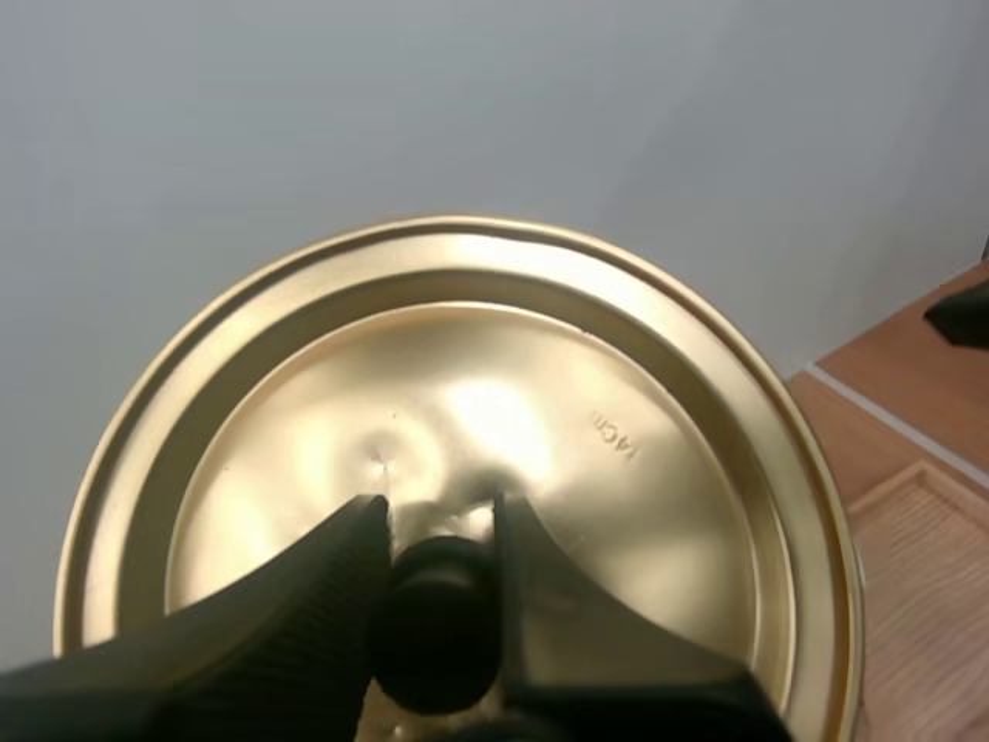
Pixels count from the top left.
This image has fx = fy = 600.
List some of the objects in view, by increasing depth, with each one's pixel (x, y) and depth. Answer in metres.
black plastic part: [435, 645], 0.108 m
wooden tray: [923, 537], 0.467 m

